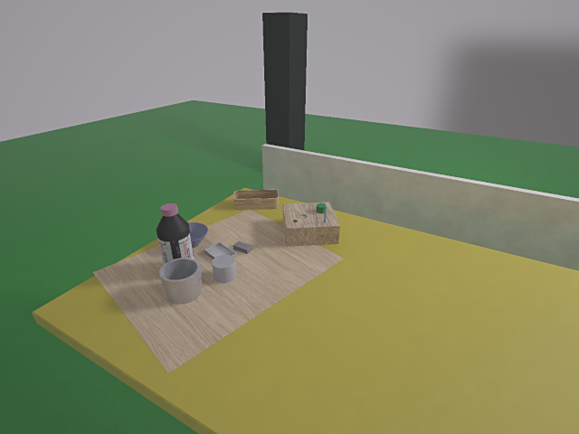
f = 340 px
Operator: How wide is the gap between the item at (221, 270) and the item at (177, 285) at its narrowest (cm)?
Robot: 2.7 centimeters
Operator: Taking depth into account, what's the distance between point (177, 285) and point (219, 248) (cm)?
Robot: 19.4 centimeters
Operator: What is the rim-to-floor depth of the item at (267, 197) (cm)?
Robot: 3.2 centimeters
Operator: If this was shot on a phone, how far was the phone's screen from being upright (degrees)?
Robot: 29 deg
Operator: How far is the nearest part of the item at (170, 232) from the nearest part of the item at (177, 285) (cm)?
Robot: 1.2 centimeters
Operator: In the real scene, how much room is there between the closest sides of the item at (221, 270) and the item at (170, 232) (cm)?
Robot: 4.8 centimeters
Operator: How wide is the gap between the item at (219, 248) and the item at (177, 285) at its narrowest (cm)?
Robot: 6.9 centimeters
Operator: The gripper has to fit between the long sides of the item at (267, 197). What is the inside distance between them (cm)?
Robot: 5.7 centimeters
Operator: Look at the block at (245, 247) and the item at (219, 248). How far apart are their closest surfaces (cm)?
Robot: 1.2 centimeters
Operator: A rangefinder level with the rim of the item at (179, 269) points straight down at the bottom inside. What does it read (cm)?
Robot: 5.1 centimeters
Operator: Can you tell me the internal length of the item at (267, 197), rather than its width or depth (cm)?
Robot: 12.4 centimeters
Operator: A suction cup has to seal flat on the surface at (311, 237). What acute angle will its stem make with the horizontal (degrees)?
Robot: 0 deg
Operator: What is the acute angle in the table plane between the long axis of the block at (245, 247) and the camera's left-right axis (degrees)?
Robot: 30 deg
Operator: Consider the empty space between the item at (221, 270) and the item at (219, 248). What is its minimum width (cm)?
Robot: 1.7 centimeters
